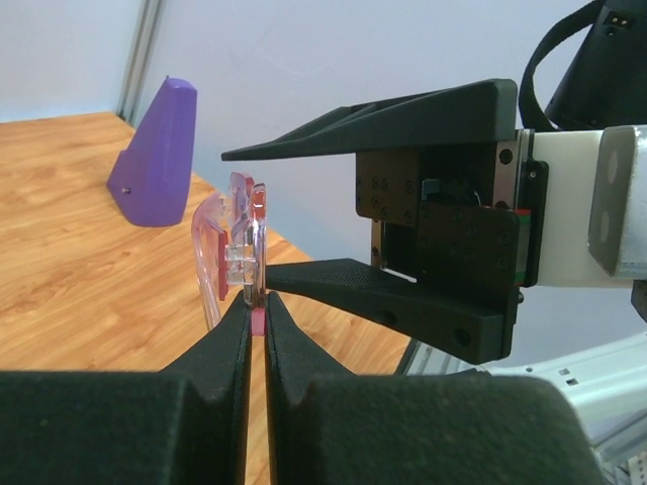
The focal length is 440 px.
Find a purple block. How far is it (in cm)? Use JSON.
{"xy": [152, 172], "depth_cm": 59.2}
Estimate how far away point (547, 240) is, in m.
0.164
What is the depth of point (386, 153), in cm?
21.9
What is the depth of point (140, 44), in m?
0.836
